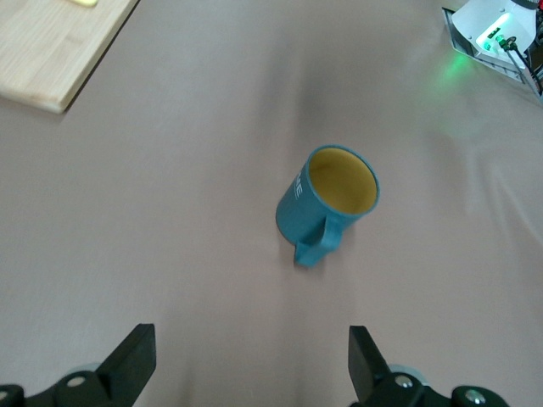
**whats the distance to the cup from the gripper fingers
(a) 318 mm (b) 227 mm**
(b) 227 mm

